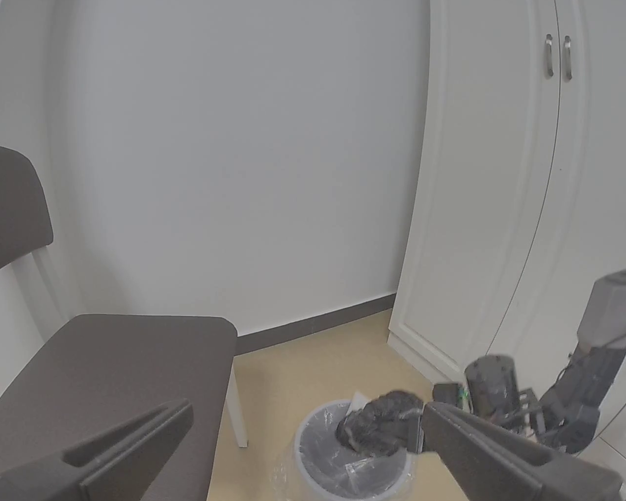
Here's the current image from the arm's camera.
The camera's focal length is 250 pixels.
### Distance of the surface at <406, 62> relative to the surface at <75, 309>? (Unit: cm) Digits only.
139.5

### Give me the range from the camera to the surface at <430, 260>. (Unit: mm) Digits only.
799

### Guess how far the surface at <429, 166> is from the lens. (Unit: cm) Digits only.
76.2

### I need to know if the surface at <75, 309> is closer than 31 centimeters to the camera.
no

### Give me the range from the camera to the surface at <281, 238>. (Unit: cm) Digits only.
85.7

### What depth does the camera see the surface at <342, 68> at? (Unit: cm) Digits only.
74.9

